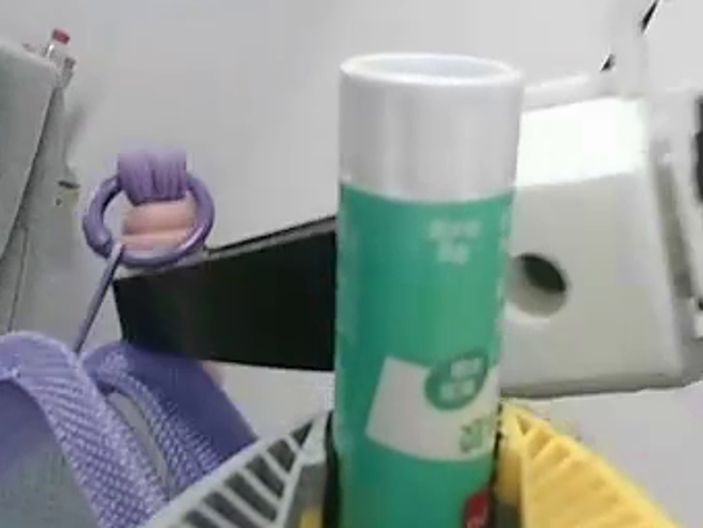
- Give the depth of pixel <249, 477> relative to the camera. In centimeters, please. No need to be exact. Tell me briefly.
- Roughly 11 cm from the viewpoint.
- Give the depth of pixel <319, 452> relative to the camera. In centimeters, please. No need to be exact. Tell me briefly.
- Roughly 11 cm from the viewpoint.
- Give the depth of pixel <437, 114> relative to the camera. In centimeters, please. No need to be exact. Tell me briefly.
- Roughly 9 cm from the viewpoint.
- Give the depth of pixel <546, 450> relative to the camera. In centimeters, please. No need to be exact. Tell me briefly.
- Roughly 11 cm from the viewpoint.
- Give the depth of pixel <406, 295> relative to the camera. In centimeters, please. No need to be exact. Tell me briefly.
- Roughly 10 cm from the viewpoint.
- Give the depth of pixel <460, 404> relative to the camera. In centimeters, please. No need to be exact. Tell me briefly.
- Roughly 10 cm from the viewpoint.
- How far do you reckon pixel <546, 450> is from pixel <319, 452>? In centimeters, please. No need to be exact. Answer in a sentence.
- I get 3 cm.
